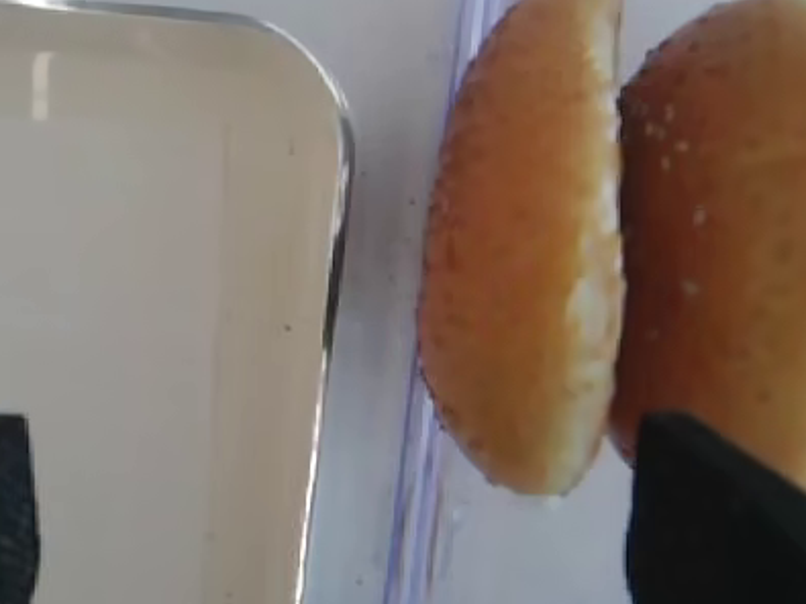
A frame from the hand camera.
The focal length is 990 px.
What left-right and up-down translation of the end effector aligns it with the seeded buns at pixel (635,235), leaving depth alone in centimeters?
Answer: right: 5.0 cm, up: 1.4 cm
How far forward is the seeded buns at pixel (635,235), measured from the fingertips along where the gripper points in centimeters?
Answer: 4.9 cm
